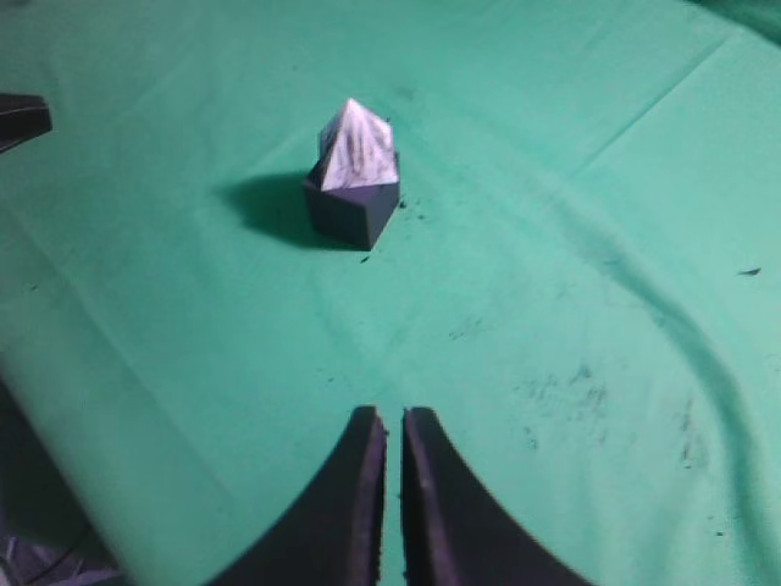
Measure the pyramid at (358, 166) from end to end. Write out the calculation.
Actual span ≈ 10.9 cm
Edge pixels: (336, 239), (375, 115)
Apparent span = sqrt((375 - 336)^2 + (239 - 115)^2) = 130 px
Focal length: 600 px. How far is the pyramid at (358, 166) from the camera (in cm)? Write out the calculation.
Depth = focal length * actual span / apparent span = 600 * 10.9 / 130 = 50.3 cm
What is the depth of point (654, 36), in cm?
64.0
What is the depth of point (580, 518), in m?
0.39
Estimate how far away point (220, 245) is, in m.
0.52
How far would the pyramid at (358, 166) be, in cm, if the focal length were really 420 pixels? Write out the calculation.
Depth = focal length * actual span / apparent span = 420 * 10.9 / 130 = 35.2 cm
